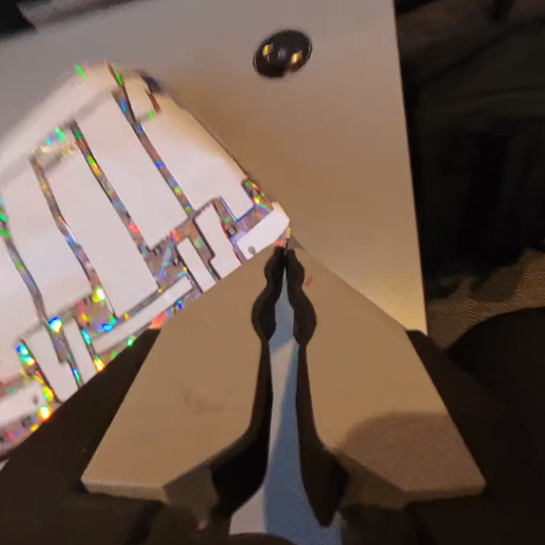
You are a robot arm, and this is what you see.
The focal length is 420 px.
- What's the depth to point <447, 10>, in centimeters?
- About 101.1 centimeters.
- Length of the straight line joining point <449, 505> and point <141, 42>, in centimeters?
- About 31.3 centimeters.
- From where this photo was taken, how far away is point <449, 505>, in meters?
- About 0.060 meters.
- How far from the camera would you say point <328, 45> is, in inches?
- About 9.4 inches.
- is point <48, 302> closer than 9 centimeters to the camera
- No.
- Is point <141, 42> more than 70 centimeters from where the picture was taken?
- No.
